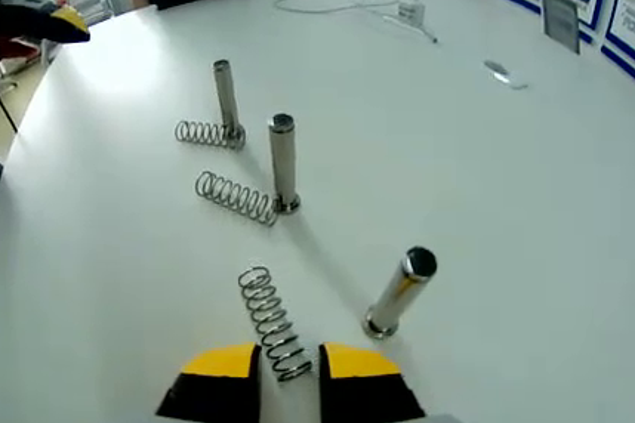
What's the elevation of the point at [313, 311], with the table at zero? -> 0.0in.
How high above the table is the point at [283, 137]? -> 2.0in.
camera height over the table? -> 5.4in.
